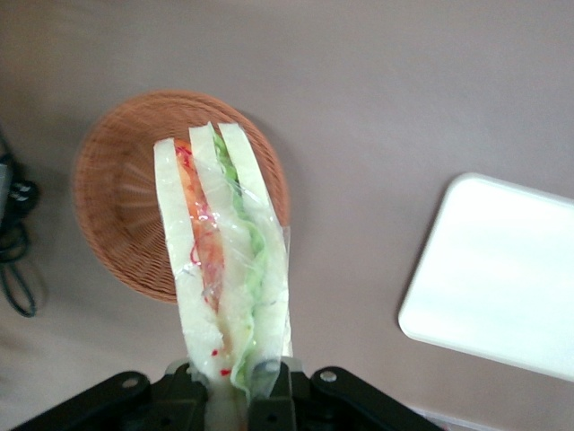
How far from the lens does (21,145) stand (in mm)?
512

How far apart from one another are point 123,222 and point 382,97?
0.41 metres

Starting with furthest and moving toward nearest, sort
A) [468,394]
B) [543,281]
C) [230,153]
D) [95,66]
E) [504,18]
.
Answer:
[468,394]
[543,281]
[95,66]
[504,18]
[230,153]

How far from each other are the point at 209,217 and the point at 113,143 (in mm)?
426

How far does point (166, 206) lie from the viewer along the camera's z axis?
0.12m

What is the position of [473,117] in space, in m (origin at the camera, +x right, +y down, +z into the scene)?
(0.252, -0.141, 0.475)

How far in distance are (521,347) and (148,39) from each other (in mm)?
726

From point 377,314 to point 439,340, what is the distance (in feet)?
0.36

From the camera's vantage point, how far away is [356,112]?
0.48 meters

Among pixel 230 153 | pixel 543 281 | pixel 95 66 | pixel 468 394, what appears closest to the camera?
pixel 230 153

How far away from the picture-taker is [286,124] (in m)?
0.49

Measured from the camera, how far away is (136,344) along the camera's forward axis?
0.59m

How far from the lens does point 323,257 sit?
53.5 centimetres

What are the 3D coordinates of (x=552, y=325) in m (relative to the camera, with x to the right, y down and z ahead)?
(0.414, 0.165, 0.543)

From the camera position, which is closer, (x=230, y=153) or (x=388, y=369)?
(x=230, y=153)

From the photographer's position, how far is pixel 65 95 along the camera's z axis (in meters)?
0.49

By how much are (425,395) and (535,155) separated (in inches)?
16.41

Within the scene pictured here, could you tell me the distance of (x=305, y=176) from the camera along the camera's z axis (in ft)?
1.66

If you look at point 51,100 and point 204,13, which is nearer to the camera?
point 204,13

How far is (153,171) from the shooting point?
500 mm

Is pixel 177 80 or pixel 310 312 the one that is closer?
pixel 177 80

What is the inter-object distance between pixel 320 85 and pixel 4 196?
1.484 feet

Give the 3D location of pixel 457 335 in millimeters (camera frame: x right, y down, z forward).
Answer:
(269, 184, 554)
